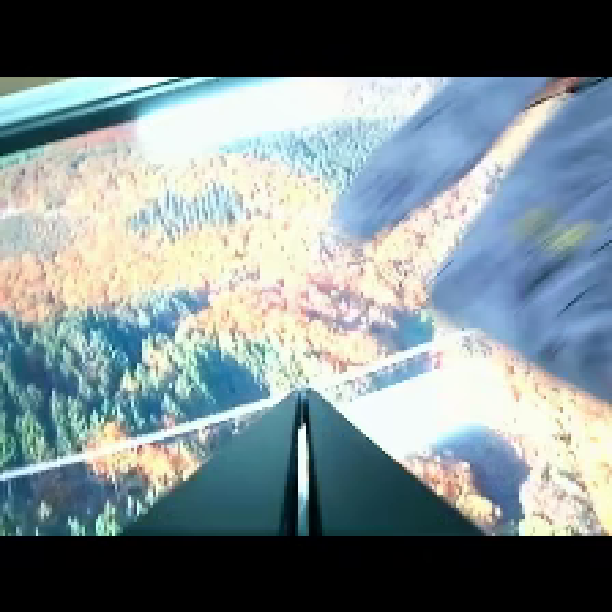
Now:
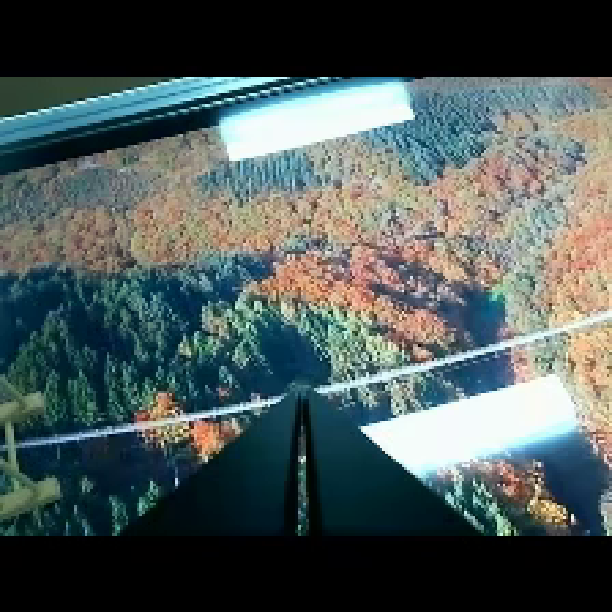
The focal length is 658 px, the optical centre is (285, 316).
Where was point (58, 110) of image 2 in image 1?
out of view
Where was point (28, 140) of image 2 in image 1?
out of view
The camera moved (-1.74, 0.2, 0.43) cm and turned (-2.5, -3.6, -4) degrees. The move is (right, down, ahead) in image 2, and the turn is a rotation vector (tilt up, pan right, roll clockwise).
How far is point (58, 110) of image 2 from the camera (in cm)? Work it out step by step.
Match in image 1: out of view, so can't triangulate
Depth ≈ 64.5 cm
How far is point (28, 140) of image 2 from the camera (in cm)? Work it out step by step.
Match in image 1: out of view, so can't triangulate
Depth ≈ 63.6 cm
